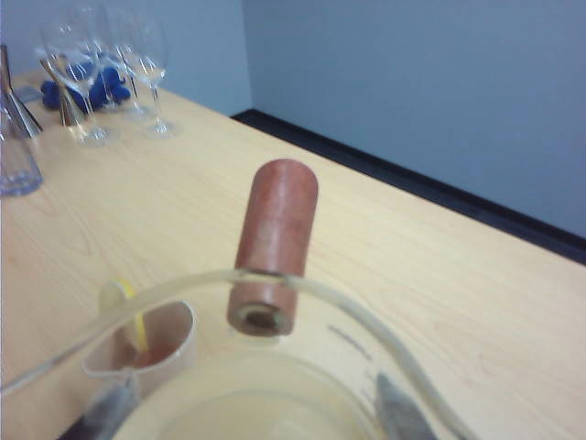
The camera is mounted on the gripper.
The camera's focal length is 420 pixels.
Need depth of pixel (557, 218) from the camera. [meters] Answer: 1.62 meters
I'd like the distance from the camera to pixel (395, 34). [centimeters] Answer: 173 centimeters
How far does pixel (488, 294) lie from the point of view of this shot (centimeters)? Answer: 46 centimeters
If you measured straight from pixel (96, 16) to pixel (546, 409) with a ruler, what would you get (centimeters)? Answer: 91 centimeters
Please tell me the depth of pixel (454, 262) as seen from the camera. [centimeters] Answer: 50 centimeters
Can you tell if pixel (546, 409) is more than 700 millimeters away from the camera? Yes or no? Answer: No
